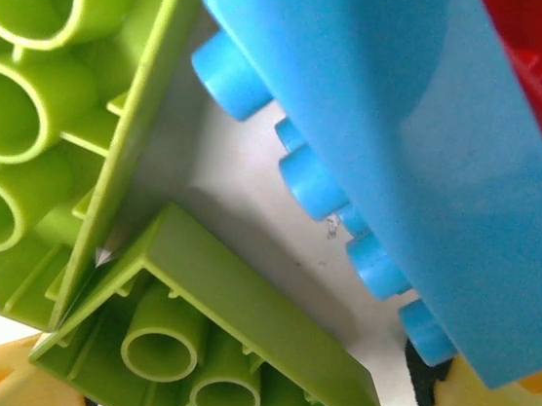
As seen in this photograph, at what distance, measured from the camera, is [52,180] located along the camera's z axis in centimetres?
6.2

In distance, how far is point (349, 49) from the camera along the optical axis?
3.5 cm

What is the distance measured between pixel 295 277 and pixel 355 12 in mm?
61

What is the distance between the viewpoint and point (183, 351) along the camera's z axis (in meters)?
0.073

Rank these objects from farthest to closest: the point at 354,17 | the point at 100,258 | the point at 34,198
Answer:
the point at 100,258 > the point at 34,198 > the point at 354,17

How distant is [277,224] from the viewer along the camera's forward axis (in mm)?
79

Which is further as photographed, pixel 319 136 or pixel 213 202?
pixel 213 202

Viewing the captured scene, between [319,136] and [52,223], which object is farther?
[52,223]

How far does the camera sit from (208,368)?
0.071 metres

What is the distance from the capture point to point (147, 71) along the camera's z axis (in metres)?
0.047

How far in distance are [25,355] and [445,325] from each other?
2.89 inches

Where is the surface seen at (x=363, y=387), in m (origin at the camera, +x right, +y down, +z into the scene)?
(0.021, 0.042, 0.088)

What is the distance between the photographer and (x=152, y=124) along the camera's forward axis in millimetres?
67

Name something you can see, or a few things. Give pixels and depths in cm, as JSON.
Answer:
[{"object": "upturned lime brick", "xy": [225, 349], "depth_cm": 7.4}, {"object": "blue brick", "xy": [411, 155], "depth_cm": 4.0}]

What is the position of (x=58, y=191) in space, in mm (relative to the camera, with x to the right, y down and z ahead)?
(-37, -2, 64)

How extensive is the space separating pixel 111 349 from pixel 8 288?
0.078 feet

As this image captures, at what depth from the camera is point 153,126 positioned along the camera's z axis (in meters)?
0.069

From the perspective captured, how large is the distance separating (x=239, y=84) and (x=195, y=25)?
0.029 m
